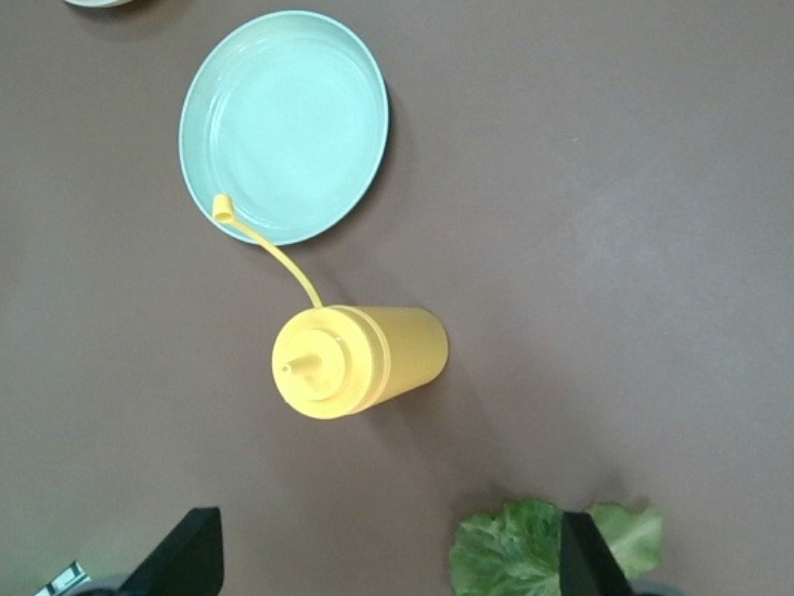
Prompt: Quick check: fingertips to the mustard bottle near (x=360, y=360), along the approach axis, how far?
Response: Close to 0.147 m.

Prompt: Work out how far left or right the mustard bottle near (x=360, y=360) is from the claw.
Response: Roughly 0.028 m left.

